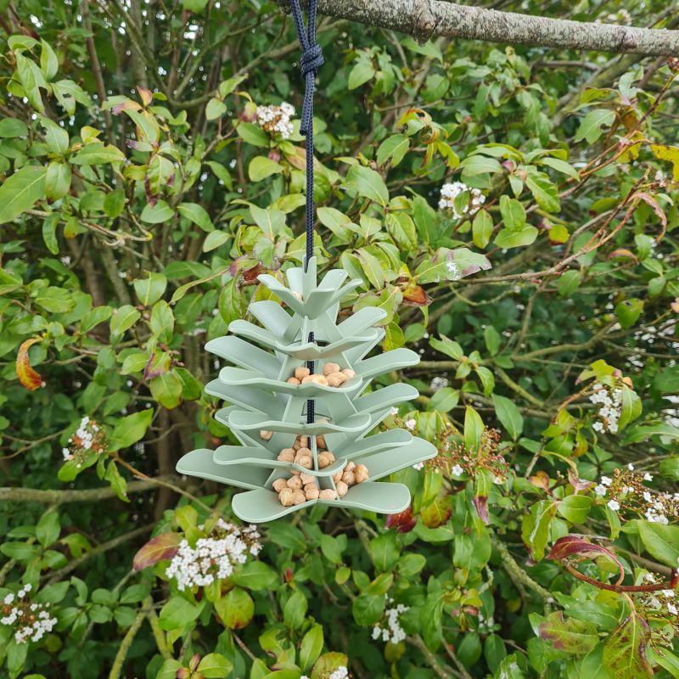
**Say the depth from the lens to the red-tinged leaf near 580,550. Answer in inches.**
The depth is 17.3 inches.

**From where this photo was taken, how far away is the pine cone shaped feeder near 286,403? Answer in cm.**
38.9 centimetres from the camera.

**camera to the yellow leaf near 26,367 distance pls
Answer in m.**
Roughly 0.528 metres.

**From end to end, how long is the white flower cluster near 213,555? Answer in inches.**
Roughly 3.3 inches at its longest.

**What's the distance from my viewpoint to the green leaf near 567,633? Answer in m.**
Looks like 0.442 metres.

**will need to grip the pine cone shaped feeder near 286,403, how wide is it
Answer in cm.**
Something like 14.3 centimetres.

